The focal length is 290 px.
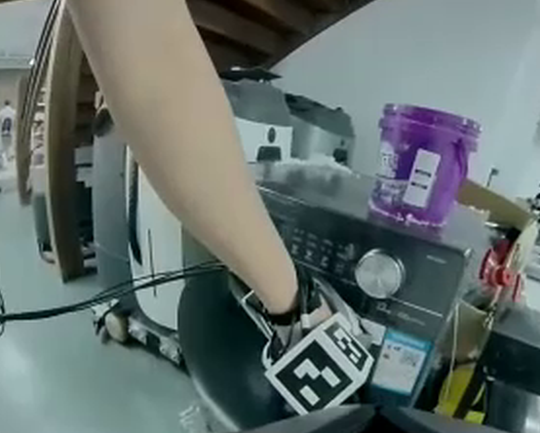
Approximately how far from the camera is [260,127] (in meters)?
0.99

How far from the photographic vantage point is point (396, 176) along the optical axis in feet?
1.36

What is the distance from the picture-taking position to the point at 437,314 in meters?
0.33

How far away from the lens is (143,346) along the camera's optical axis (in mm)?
1289

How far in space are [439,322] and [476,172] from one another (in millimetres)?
1459

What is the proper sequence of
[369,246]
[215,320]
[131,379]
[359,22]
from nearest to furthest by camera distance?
[369,246], [215,320], [131,379], [359,22]

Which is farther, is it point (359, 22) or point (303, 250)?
point (359, 22)

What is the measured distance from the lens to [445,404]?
82.3cm

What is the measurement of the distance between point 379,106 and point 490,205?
0.97 meters

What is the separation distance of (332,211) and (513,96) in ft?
5.30

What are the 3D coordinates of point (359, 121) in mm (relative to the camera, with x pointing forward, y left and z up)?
(1793, -530, 610)

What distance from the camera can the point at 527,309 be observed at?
0.68 m

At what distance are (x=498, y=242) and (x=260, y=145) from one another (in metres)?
0.95

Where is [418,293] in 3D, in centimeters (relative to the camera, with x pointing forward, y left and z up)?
(34.2, -19.0, -10.0)

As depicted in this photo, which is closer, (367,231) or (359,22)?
(367,231)

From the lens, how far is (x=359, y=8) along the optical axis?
1.67 metres

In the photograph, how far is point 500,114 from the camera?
1.26m

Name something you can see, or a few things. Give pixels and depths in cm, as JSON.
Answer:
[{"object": "machine", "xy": [340, 242], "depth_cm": 40.9}]
